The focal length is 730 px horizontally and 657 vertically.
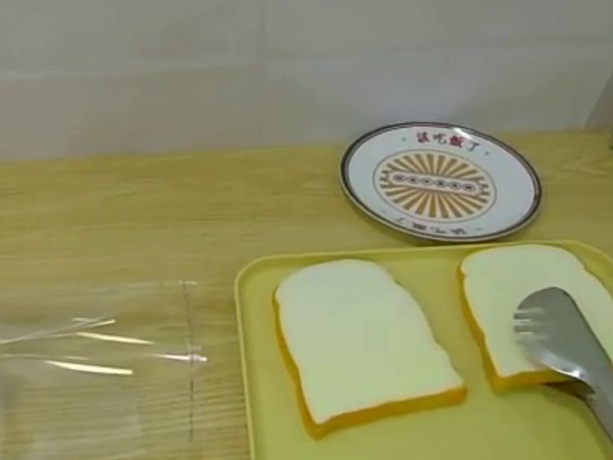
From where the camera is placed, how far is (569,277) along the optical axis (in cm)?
58.0

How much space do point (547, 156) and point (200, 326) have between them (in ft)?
1.279

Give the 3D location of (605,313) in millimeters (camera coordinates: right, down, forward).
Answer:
(208, 63, 550)

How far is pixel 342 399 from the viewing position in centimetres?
49.0

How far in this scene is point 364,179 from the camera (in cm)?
67.8

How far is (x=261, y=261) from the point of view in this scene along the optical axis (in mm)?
583

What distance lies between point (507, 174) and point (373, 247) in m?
0.167

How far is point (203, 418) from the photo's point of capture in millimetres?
497

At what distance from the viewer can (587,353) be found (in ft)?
1.651

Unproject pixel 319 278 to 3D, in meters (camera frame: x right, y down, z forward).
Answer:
(0.009, 0.040, 0.569)

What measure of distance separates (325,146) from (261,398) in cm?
31.3

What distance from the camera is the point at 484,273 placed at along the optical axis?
1.920 feet

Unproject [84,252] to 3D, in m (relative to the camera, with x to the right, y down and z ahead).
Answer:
(-0.182, 0.021, 0.596)

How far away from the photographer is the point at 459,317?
0.551 metres

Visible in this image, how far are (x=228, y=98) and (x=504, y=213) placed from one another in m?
0.267

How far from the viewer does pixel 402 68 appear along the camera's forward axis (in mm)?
679

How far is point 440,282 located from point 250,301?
14.5 cm

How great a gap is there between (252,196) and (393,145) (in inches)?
6.06
